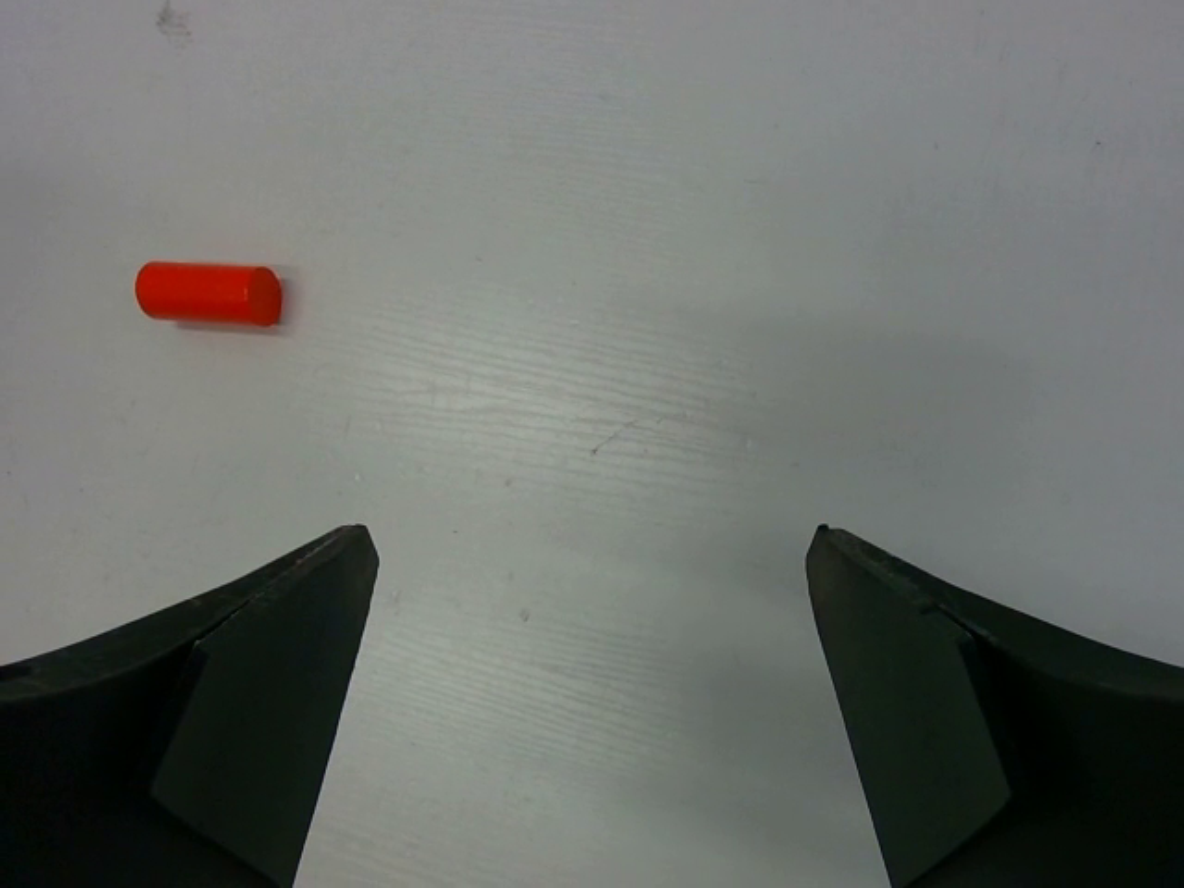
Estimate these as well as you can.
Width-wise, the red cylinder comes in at 0.022 m.
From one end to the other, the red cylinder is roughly 0.055 m.
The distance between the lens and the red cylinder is 0.283 m.
